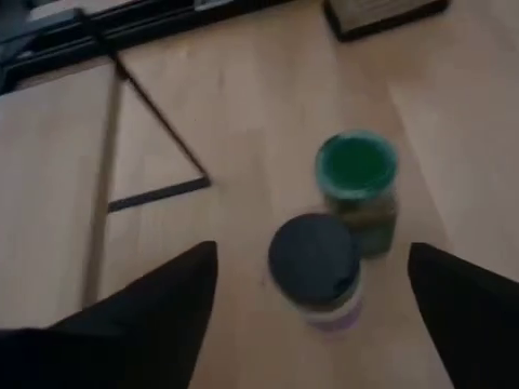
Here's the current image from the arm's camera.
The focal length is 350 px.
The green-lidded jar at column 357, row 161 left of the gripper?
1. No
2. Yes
1.
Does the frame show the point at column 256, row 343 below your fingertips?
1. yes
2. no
1.
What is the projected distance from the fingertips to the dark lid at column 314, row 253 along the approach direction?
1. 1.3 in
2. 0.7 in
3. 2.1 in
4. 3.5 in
3.
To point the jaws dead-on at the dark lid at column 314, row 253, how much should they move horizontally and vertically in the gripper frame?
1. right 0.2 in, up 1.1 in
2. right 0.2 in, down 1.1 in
2.
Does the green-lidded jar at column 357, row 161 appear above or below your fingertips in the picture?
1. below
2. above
2.
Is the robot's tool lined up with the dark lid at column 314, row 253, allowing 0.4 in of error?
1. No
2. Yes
1.
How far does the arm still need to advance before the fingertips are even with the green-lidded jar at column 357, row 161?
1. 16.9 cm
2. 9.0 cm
2.
